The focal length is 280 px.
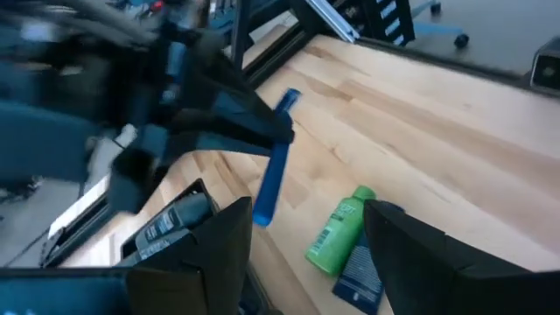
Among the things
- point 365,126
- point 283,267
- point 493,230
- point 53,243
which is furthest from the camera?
point 53,243

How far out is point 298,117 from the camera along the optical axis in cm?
49.0

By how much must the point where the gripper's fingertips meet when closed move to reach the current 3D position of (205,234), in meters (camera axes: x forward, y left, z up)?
(-0.036, 0.030, 0.000)

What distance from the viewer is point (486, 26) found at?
136.6 cm

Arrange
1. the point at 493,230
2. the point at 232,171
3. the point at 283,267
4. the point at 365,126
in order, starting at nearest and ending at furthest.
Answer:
1. the point at 493,230
2. the point at 283,267
3. the point at 365,126
4. the point at 232,171

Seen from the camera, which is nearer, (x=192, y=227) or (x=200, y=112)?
(x=200, y=112)

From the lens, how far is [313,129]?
0.453 m

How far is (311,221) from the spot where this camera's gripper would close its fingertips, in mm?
250

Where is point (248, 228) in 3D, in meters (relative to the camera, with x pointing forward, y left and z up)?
(0.094, 0.012, -0.023)

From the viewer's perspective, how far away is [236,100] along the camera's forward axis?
17.2 centimetres

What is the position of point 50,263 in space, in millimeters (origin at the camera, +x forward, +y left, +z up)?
(593, 492, -218)

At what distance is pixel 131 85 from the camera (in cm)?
15.4

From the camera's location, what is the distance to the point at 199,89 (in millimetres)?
157

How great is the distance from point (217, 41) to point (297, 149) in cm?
28.4

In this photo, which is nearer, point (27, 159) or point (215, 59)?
point (27, 159)

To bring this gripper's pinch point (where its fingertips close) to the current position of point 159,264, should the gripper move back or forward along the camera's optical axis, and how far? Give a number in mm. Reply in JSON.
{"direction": "back", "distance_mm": 51}

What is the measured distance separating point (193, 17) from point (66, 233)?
27.30 inches

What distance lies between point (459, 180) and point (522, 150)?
6.5 cm

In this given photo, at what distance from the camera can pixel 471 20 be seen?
4.747 ft

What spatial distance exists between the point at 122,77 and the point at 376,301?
265 millimetres

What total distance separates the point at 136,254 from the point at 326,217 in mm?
237

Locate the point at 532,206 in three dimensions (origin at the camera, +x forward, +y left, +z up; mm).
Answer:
(247, -220, -41)

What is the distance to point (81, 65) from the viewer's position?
0.114 meters

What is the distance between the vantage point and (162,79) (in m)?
0.161

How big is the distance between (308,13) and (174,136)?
49.2cm

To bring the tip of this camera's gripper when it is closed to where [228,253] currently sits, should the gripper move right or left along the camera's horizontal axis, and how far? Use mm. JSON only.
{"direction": "left", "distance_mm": 24}

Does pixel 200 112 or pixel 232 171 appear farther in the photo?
pixel 232 171
